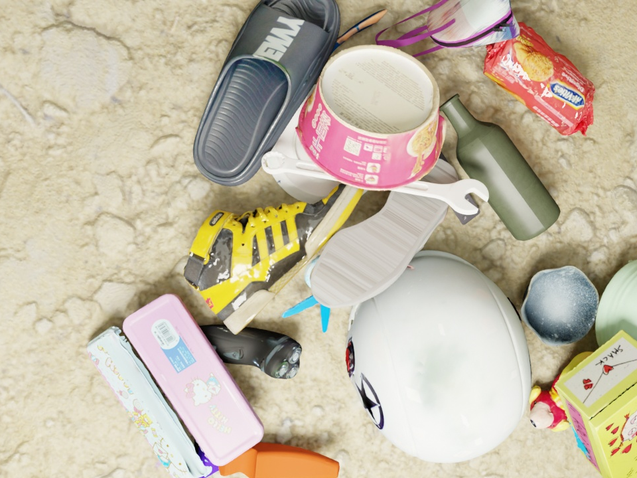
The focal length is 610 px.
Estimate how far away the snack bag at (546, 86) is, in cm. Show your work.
Edge pixels: (490, 44), (592, 124)
Real span across the line of sight ≈ 16.8 cm
Span in pixels = √((592 - 490)² + (124 - 44)²) = 130 px
Depth = focal length · real span / span in pixels = 610 · 16.8 / 130 = 78.8 cm
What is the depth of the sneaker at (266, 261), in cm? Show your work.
Edge pixels: (360, 190), (225, 327)
Real span across the line of sight ≈ 23.4 cm
Span in pixels = √((360 - 225)² + (327 - 190)²) = 192 px
Depth = focal length · real span / span in pixels = 610 · 23.4 / 192 = 74.3 cm
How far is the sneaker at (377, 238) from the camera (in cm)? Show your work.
Edge pixels: (310, 289), (458, 178)
Real span across the line of sight ≈ 22.8 cm
Span in pixels = √((458 - 310)² + (289 - 178)²) = 185 px
Depth = focal length · real span / span in pixels = 610 · 22.8 / 185 = 75.2 cm
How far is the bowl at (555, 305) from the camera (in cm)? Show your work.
Edge pixels: (560, 267), (559, 345)
Real span across the line of sight ≈ 10.7 cm
Span in pixels = √((560 - 559)² + (345 - 267)²) = 78 px
Depth = focal length · real span / span in pixels = 610 · 10.7 / 78 = 83.7 cm
